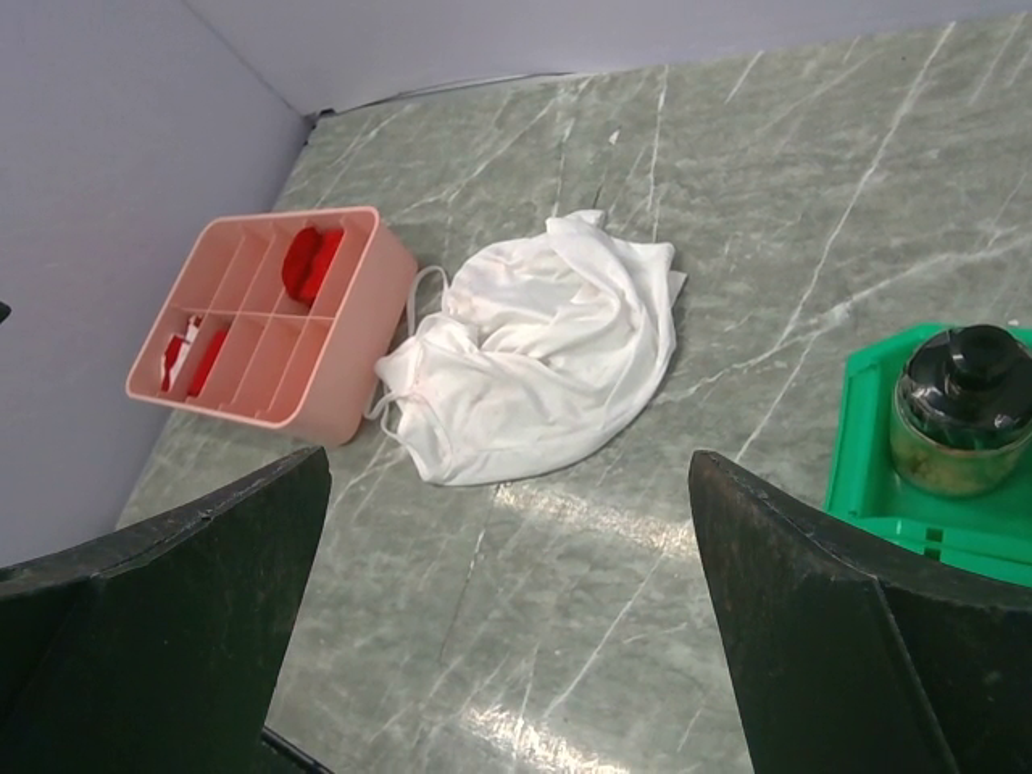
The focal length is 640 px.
pixel of the table: column 678, row 550
pink tray in view: Yes
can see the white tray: No
crumpled white cloth in view: Yes
